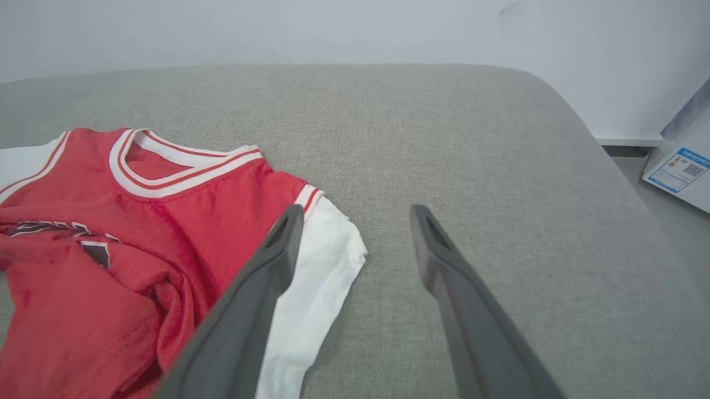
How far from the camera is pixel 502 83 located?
0.367m

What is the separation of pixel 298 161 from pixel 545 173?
236 mm

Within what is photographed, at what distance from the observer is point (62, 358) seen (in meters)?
0.131

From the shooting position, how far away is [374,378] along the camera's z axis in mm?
159

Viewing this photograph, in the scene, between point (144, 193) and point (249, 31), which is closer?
point (144, 193)

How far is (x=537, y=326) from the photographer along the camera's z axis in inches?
6.69

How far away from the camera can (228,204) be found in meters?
0.217

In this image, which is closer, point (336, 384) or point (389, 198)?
point (336, 384)

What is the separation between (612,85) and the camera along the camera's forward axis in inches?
23.25

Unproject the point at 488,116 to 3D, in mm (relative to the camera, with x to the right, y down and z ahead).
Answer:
(156, -93, 311)

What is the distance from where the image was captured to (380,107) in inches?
12.60

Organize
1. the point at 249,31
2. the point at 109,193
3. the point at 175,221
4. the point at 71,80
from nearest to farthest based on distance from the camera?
the point at 175,221
the point at 109,193
the point at 71,80
the point at 249,31

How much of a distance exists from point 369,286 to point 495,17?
0.589 m

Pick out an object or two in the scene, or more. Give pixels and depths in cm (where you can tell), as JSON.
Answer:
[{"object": "blue-bordered printed label", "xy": [678, 169]}, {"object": "jersey", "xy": [111, 233], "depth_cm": 18.9}]

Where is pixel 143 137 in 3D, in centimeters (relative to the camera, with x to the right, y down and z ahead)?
(-22.9, -6.4, 28.7)

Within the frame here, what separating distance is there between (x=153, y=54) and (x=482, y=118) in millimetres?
727

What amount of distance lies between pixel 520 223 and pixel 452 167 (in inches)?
3.00

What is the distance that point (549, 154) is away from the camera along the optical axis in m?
0.271
